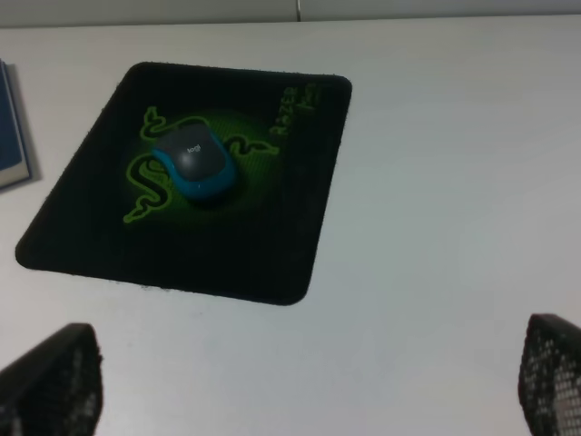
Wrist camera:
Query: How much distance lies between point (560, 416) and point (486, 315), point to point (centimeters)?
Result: I get 30.2 centimeters.
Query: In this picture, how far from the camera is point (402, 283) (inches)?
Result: Around 16.5 inches.
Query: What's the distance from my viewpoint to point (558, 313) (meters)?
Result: Close to 0.395 meters.
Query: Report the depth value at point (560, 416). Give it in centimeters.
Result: Its depth is about 11.0 centimeters.
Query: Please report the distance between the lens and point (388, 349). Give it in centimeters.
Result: Approximately 38.8 centimeters.
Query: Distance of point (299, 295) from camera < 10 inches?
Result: No
